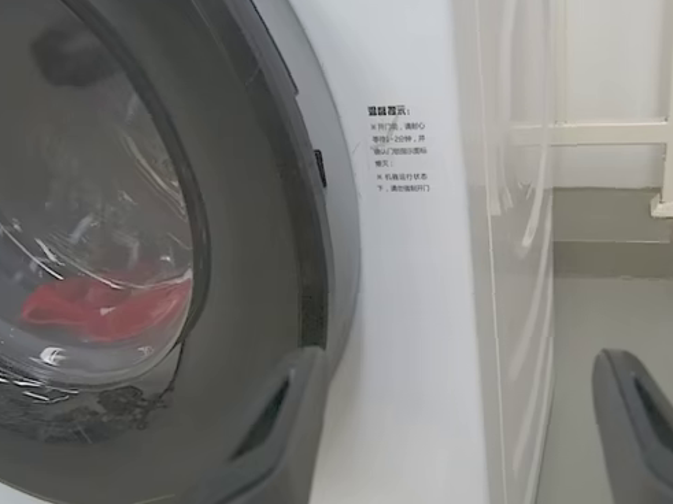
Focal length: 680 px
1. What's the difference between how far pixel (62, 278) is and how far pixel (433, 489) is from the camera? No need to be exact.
That's about 14cm.
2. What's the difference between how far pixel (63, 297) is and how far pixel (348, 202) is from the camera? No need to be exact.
That's about 22cm.
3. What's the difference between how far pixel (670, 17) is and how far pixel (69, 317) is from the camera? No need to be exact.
That's about 63cm.
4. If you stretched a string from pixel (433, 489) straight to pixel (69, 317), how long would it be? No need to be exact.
I get 33cm.
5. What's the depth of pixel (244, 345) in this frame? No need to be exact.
I'd say 41cm.
